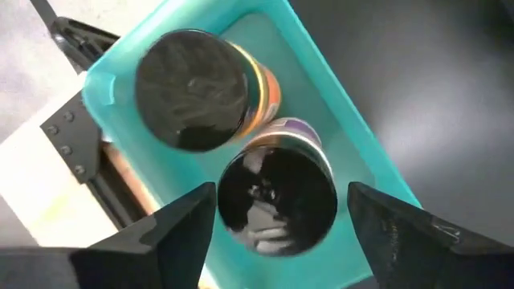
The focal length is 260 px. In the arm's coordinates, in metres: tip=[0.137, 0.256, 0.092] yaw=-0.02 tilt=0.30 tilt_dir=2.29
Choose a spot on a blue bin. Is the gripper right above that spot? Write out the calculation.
Blue bin: at (258, 23)
Going straight down, the gripper lands at: (283, 192)
Offset right in the image ≈ -0.030 m
Offset up in the image ≈ 0.099 m
Image right, in the arm's axes = (cos(yaw), sin(yaw)) = (cos(-0.02), sin(-0.02)) = (1.000, -0.020)
Image up, in the arm's axes = (-sin(yaw), cos(yaw)) = (0.020, 1.000)
Move = offset right × image right + offset up × image up = -0.030 × (1.000, -0.020) + 0.099 × (0.020, 1.000) = (-0.028, 0.100) m
Target = tip + move = (0.137, 0.256) + (-0.028, 0.100) = (0.109, 0.356) m
Distance to move = √((-0.028)² + 0.100²) = 0.104 m
Lined up (within 0.02 m)? 0.104 ≥ 0.02, so no
